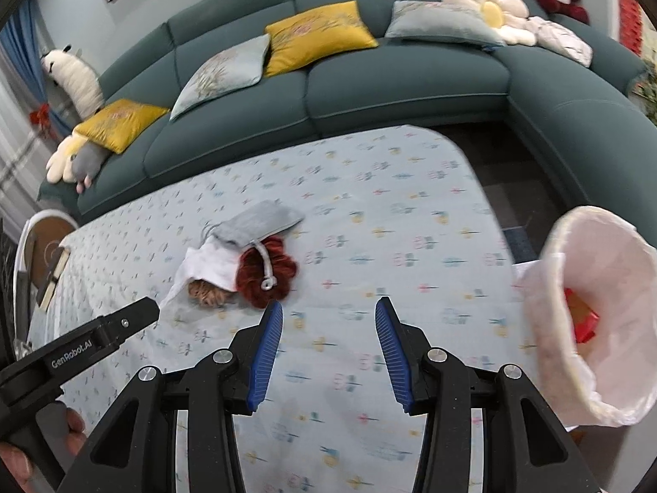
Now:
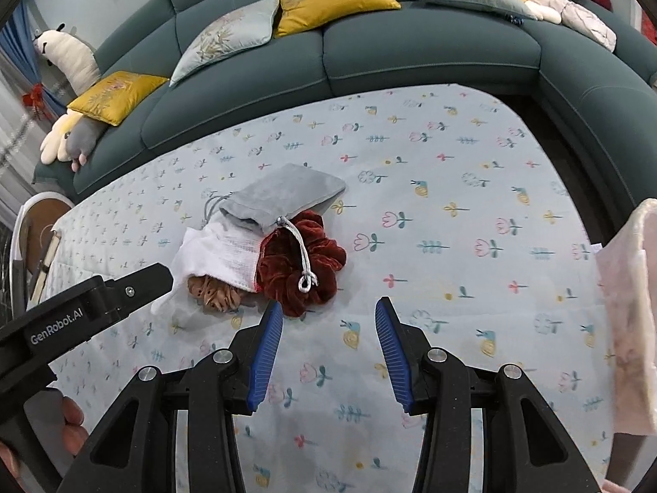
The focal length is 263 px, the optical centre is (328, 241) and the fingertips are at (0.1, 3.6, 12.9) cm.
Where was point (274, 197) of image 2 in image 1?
[250, 226]
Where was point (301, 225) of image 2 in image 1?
[268, 245]
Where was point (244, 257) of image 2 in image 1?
[228, 267]
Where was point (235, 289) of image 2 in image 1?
[221, 290]
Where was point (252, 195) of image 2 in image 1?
[235, 224]
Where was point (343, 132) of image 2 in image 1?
[307, 174]
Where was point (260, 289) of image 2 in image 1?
[238, 289]
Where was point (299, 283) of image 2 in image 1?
[262, 284]
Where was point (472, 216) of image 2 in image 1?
[395, 236]
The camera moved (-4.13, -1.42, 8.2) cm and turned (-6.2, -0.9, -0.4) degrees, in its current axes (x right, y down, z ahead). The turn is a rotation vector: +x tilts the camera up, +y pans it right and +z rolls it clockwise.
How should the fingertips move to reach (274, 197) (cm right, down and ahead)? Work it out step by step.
In image 1: (250, 226)
Lens distortion: too large to triangulate
Estimated depth: about 20.7 cm
Right of the camera: about -4.4 cm
Down from the camera: about -3.6 cm
Offset = (right, down, depth) - fingertips = (-4.4, -3.6, 20.7) - (0.1, 3.6, 12.9) = (-4.5, -7.2, 7.8) cm
Is that point where the fingertips would close? no
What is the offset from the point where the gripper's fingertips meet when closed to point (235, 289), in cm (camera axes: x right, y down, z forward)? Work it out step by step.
In image 1: (221, 290)
Lens distortion: too large to triangulate
Estimated depth: about 19.9 cm
Right of the camera: about -7.5 cm
Down from the camera: about 3.9 cm
Offset = (right, down, depth) - fingertips = (-7.5, 3.9, 19.9) - (0.1, 3.6, 12.9) = (-7.6, 0.3, 7.0) cm
Is that point where the fingertips would close? no
